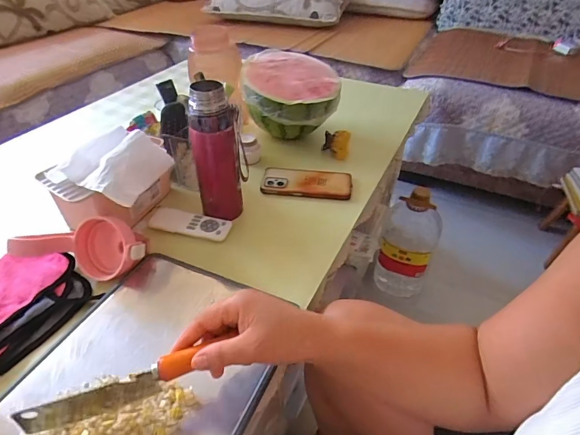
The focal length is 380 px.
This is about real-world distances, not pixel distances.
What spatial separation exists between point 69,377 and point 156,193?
31.8 centimetres

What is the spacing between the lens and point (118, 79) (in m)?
1.454

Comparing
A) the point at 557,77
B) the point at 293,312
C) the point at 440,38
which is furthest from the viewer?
the point at 440,38

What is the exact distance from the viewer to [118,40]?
162.6 cm

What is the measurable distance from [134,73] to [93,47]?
0.254 meters

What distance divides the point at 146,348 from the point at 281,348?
194 millimetres

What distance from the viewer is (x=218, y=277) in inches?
20.40

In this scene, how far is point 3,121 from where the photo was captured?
3.729 ft

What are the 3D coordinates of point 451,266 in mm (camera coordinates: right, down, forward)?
(632, 191, 1480)

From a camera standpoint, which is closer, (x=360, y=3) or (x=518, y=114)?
(x=518, y=114)

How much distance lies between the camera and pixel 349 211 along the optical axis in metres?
0.633

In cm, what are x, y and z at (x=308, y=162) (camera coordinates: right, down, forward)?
(4.2, -12.4, 84.9)

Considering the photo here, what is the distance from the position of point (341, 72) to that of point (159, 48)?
799 mm

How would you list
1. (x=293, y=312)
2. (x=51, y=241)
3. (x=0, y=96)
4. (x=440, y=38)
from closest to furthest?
(x=293, y=312) < (x=51, y=241) < (x=0, y=96) < (x=440, y=38)

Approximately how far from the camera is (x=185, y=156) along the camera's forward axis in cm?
66.4

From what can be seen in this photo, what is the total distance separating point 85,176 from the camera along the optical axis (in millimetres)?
526

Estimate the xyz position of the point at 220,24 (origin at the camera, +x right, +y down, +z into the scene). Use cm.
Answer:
(-32.9, -91.0, 178.9)

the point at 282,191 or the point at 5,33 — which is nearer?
the point at 282,191

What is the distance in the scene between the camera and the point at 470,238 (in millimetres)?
1457

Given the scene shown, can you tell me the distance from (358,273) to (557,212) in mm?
783

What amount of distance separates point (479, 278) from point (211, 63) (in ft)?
4.145

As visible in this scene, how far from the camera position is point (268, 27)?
5.508 feet
